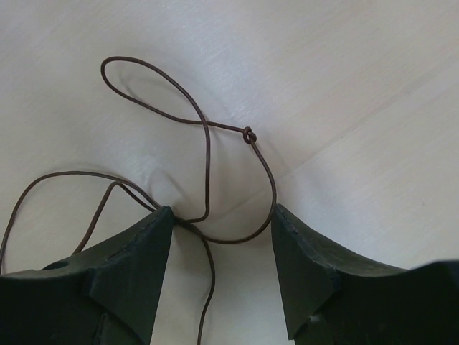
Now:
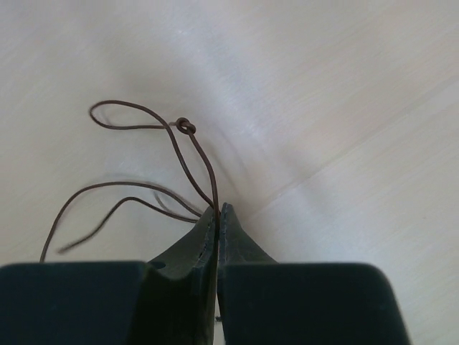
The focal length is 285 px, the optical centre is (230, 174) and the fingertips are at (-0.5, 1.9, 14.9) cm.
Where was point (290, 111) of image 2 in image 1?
[282, 93]
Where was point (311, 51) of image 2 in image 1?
[306, 26]
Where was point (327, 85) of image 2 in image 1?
[322, 63]
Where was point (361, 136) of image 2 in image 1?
[357, 119]
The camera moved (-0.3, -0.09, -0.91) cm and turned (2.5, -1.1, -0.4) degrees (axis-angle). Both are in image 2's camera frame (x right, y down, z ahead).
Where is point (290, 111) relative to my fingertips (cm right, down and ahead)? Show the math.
Match in image 1: (282, 93)
Lens distortion: small
Corrected for the turn = (282, 93) rotated by (-2.5, 1.1, 0.4) degrees = (288, 106)
Shift in y = 106 - 111 = -5 px, too small to triangulate
Depth by eye ≈ 15.6 cm
Right of the camera = (x - centre x) * depth / focal length = (290 - 230) * 15.6 / 285 = 3.3 cm
Down from the camera = (y - centre y) * depth / focal length = (111 - 174) * 15.6 / 285 = -3.4 cm
Offset = (right, down, depth) - fingertips = (3.3, -3.4, 15.6) - (-0.5, 1.9, 14.9) = (3.8, -5.3, 0.7) cm
Would closing now pinch that exact spot? no
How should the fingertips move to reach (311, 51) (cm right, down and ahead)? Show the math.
Match in image 1: (306, 26)
Lens distortion: small
Corrected for the turn = (306, 26) rotated by (-2.5, 1.1, 0.4) degrees = (311, 41)
Shift in y = 41 - 51 = -10 px
Pixels from centre = 41 - 174 = -133 px
Depth = (focal length * move down - pixels from centre * move ahead) / shift = (285 * (-0.09) - (-133) * (-0.91)) / (-10) = (-25.65 - 121.03) / (-10) = -146.68 / (-10) = 14.7 cm
Right of the camera = (x - centre x) * depth / focal length = (311 - 230) * 14.7 / 285 = 4.2 cm
Down from the camera = (y - centre y) * depth / focal length = (51 - 174) * 14.7 / 285 = -6.3 cm
Offset = (right, down, depth) - fingertips = (4.2, -6.3, 14.7) - (-0.5, 1.9, 14.9) = (4.7, -8.2, -0.2) cm
Would closing now pinch that exact spot? no
